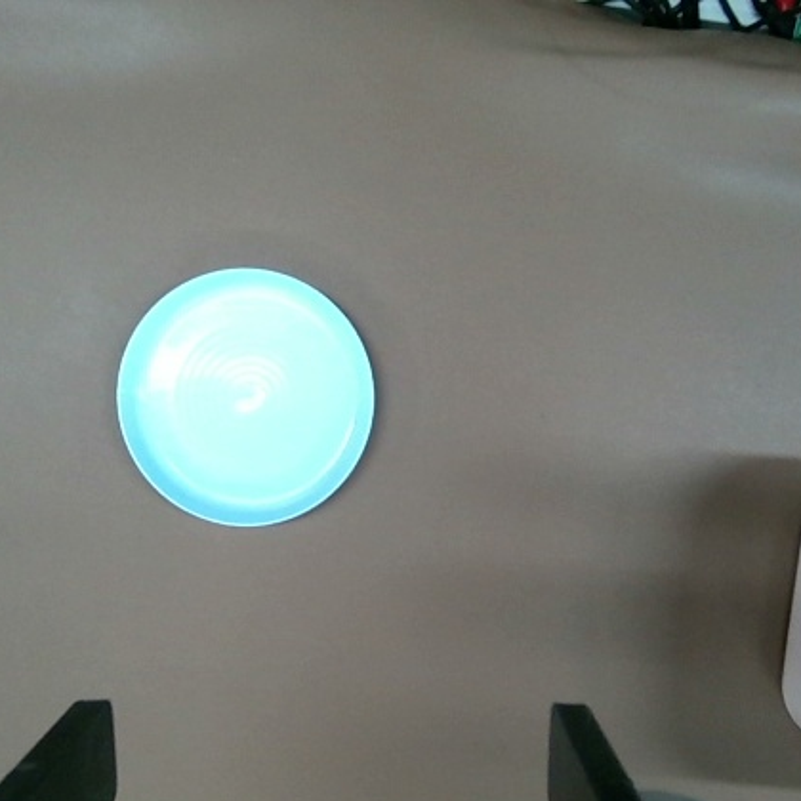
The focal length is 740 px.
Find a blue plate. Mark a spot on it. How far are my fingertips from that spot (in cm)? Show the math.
Where the fingertips would meet: pixel (331, 745), depth ~ 16.4 cm
Blue plate: pixel (246, 395), depth ~ 54.5 cm
Forward = object depth - fingertip depth = 54.5 - 16.4 = 38.1 cm
Right of the fingertips ~ -8.6 cm
Down from the fingertips ~ -11.4 cm
Straight-line distance = sqrt(forward**2 + right**2 + down**2) = sqrt(38.1**2 + (-8.6)**2 + (-11.4)**2) = 40.7 cm
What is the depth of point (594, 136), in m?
0.539
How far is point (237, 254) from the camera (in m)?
0.542
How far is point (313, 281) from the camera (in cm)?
54.4
